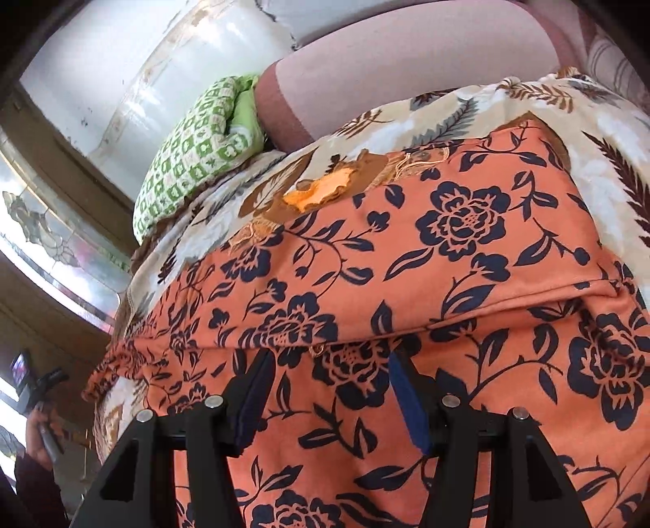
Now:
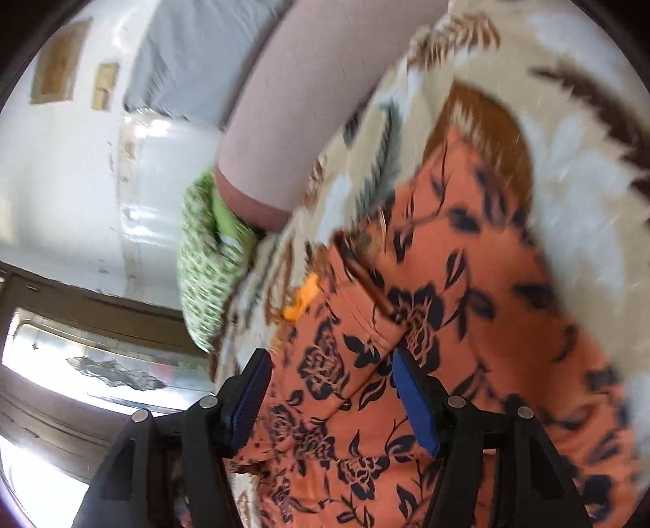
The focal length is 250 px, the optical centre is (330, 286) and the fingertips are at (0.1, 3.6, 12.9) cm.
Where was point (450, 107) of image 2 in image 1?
[522, 119]
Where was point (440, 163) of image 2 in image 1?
[520, 130]
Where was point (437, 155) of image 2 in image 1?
[517, 127]
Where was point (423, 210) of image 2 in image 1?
[499, 148]
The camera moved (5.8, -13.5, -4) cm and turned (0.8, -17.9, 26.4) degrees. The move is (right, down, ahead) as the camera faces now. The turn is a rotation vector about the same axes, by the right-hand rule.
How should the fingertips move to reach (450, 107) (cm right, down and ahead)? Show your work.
Same point in image 1: (522, 119)
Lens distortion: too large to triangulate
Depth ≈ 16.2 cm
Right of the camera ≈ 10.9 cm
Down from the camera ≈ -16.2 cm
Offset = (right, down, depth) - fingertips = (10.9, -16.2, 16.2) - (0.1, 3.6, 12.9) = (10.8, -19.8, 3.3) cm
Between the fingers? no
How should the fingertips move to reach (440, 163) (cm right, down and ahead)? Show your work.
Same point in image 1: (520, 130)
Lens distortion: too large to triangulate
Depth ≈ 13.8 cm
Right of the camera ≈ 7.3 cm
Down from the camera ≈ -8.1 cm
Offset = (right, down, depth) - fingertips = (7.3, -8.1, 13.8) - (0.1, 3.6, 12.9) = (7.2, -11.7, 0.9) cm
Between the fingers? no
